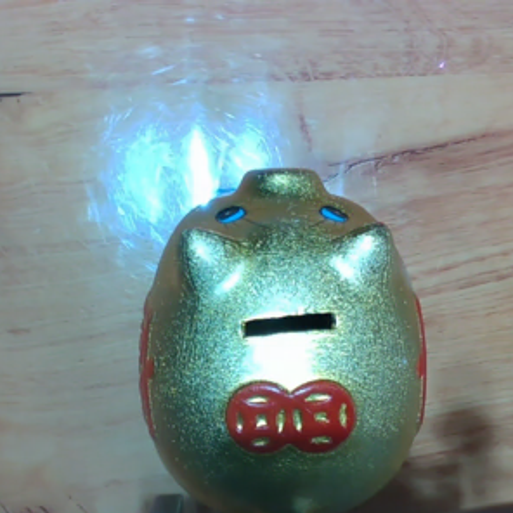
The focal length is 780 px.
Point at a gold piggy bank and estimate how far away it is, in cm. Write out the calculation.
Location: (283, 335)
Opposite edges: (141, 348), (423, 348)
Span in the image = 423 − 141 = 282 px
Physical span ≈ 12.1 cm
Distance = focal length × physical span / span in the image = 780 × 12.1 / 282 = 33.5 cm
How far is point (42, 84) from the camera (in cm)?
42.4
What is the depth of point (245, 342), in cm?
30.9
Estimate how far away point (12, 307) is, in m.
0.43
